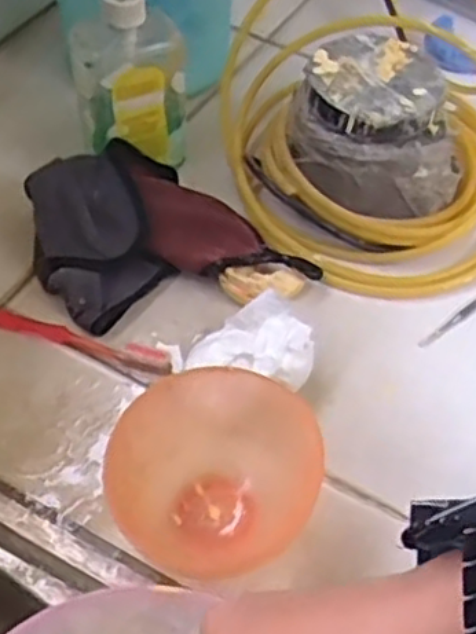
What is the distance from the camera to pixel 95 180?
2.041 ft

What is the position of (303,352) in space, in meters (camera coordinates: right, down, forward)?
(0.044, 0.024, 0.558)

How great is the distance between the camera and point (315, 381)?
575 mm

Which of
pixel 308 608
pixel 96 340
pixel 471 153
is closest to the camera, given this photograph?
pixel 308 608

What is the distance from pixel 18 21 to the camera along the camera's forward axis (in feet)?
2.497

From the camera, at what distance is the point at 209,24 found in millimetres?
764

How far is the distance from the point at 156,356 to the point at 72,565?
14.7cm

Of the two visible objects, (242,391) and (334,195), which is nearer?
(242,391)

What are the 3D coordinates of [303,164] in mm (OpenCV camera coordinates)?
(51, -118, 641)

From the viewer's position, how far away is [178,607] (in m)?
0.356

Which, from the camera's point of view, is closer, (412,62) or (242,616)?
(242,616)

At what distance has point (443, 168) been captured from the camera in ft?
2.076

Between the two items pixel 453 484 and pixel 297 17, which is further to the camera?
pixel 297 17

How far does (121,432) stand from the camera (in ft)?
1.599

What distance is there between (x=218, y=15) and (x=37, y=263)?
0.303 metres

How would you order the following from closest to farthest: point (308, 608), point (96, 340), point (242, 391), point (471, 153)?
point (308, 608)
point (242, 391)
point (96, 340)
point (471, 153)

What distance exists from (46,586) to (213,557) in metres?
0.104

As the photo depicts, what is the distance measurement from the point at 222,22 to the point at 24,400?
1.332 feet

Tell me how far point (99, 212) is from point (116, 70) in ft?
0.346

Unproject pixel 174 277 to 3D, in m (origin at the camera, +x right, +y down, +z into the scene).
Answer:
(-0.048, -0.030, 0.629)

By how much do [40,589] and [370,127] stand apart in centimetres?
38.0

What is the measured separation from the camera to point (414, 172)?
2.036 ft

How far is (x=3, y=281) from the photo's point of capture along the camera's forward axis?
63.1 centimetres
